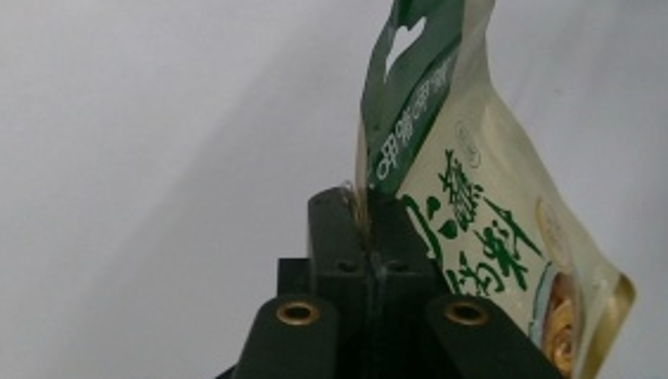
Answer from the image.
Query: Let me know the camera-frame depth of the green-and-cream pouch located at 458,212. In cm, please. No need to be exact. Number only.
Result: 16
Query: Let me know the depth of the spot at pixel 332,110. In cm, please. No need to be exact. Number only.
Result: 27
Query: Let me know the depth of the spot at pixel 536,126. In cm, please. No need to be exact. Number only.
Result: 27
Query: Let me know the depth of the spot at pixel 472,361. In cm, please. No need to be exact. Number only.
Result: 6
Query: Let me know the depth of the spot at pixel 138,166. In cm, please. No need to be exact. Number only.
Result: 26
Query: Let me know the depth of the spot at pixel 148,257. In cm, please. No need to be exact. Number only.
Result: 23
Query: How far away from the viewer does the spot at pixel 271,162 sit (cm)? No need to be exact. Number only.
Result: 26
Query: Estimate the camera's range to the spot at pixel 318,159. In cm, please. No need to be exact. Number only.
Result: 26
